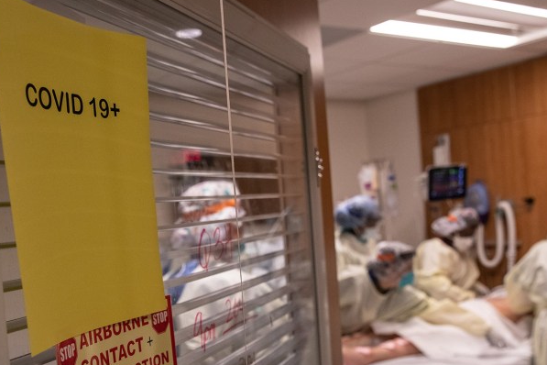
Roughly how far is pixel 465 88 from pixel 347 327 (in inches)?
107

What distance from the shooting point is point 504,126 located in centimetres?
494

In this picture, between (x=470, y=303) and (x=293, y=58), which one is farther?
(x=470, y=303)

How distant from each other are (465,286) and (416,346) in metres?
1.65

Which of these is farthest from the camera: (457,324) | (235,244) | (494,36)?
(494,36)

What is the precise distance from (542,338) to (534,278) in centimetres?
38

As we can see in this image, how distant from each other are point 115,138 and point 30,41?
6.1 inches

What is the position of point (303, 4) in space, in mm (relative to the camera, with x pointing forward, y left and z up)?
(1351, -63, 397)

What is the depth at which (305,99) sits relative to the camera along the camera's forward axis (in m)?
1.32

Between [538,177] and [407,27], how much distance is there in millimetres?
1837

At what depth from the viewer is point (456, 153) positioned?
17.4 feet

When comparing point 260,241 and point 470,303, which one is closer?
point 260,241

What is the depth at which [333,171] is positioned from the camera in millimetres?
5632

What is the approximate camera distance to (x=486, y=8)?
3578mm

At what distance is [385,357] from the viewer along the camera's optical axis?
3.06 metres

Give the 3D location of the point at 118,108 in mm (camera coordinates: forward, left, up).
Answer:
(697, 189, 90)

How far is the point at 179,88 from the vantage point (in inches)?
35.0

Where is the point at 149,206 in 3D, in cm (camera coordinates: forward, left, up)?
(73, 16, -3)

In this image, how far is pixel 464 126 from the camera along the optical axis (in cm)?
520

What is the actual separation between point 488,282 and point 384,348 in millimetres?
2313

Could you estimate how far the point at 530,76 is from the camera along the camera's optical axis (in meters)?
4.77

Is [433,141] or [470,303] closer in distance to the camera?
[470,303]

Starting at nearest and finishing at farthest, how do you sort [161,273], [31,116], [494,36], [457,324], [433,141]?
1. [31,116]
2. [161,273]
3. [457,324]
4. [494,36]
5. [433,141]
